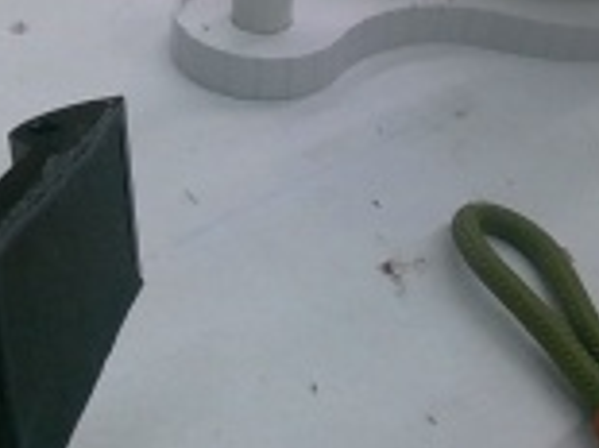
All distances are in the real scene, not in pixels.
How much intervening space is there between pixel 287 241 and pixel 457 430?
66mm

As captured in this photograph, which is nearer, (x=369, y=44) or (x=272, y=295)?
(x=272, y=295)

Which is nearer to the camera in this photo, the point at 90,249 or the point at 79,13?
the point at 90,249

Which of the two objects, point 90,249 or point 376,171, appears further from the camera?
point 376,171

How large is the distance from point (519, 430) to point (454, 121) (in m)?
0.113

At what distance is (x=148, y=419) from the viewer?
0.183m

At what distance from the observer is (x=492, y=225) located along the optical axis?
0.749 ft

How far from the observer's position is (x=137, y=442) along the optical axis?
0.179 meters

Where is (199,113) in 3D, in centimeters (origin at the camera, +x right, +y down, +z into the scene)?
(-3.1, -3.4, 25.9)

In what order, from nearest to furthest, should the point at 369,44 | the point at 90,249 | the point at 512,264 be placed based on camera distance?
the point at 90,249, the point at 512,264, the point at 369,44

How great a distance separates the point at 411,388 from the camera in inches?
7.62

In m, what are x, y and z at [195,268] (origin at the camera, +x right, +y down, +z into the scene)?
(-0.026, 0.011, 0.214)

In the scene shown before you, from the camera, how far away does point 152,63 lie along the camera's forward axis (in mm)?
278

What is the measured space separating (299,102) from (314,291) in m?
0.079

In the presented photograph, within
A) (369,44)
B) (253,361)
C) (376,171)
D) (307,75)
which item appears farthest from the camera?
(369,44)

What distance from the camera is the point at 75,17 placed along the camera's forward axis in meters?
0.293

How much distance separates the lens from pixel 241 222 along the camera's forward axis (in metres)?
0.228

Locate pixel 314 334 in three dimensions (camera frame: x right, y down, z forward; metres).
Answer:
(0.004, 0.026, 0.203)

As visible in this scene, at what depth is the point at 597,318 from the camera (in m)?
0.201

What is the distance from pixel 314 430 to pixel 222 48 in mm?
130

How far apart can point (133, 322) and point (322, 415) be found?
4.9 cm

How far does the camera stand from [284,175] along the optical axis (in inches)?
9.52

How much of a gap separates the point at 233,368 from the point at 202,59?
112 millimetres
